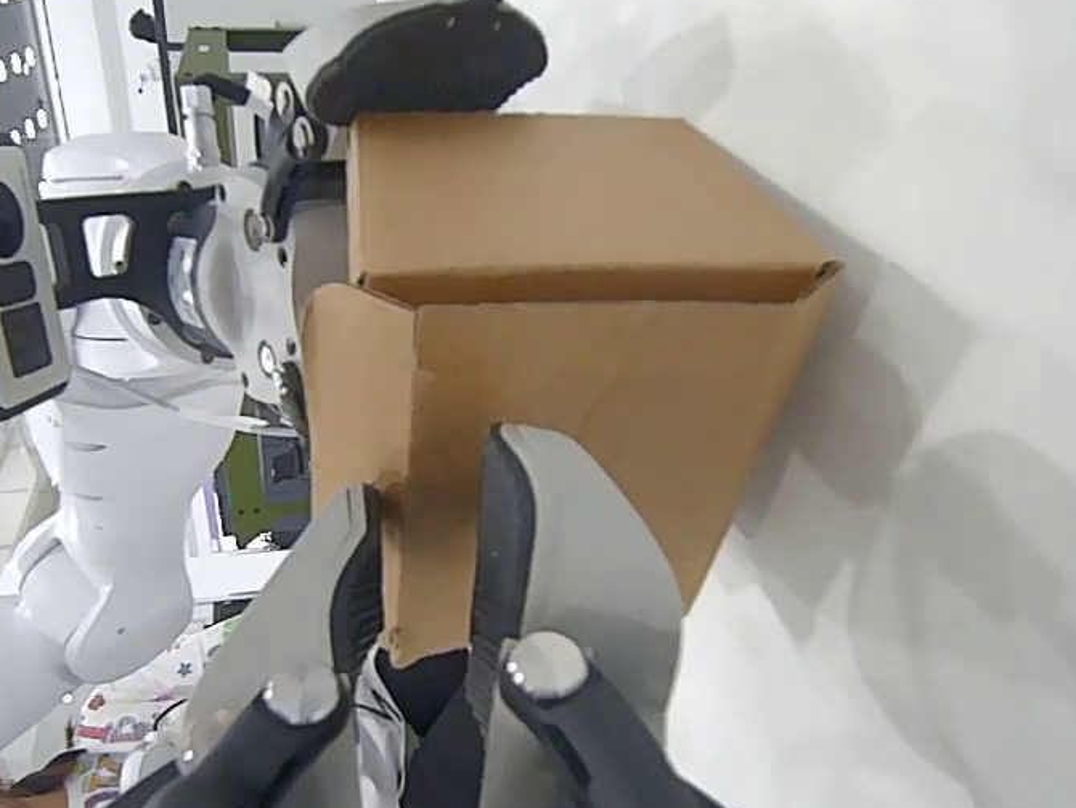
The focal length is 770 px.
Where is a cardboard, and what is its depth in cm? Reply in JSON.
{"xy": [599, 280], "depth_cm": 11.8}
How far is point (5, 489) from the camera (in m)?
5.800
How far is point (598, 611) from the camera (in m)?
0.093
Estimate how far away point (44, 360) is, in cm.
20.1
